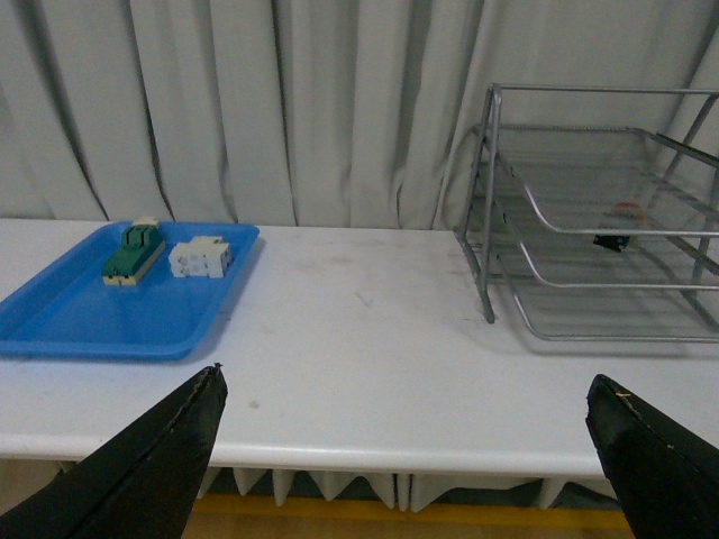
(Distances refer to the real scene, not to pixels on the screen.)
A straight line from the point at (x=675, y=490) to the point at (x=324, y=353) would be 44.2 cm long.
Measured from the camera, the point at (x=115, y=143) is 70.5 cm away.
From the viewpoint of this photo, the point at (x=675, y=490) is 7.5 cm away.
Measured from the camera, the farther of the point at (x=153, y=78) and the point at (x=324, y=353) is the point at (x=153, y=78).
